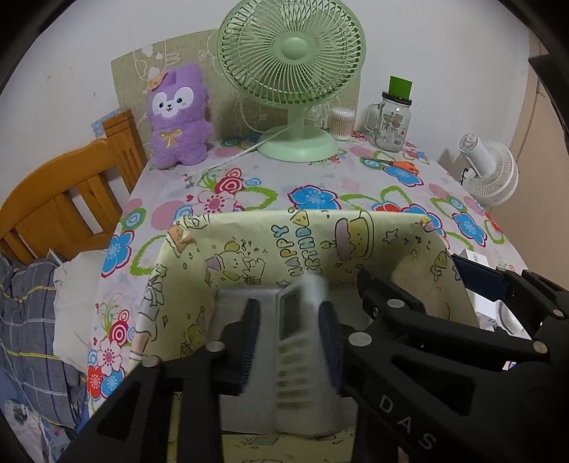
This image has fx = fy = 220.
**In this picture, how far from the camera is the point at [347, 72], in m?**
0.241 metres

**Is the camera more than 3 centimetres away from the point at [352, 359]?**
Yes

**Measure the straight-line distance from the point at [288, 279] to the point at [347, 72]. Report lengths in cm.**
30.9 centimetres

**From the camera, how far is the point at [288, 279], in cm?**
18.7 centimetres

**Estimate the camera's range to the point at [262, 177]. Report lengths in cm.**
35.2 centimetres

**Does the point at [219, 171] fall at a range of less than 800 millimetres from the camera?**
Yes

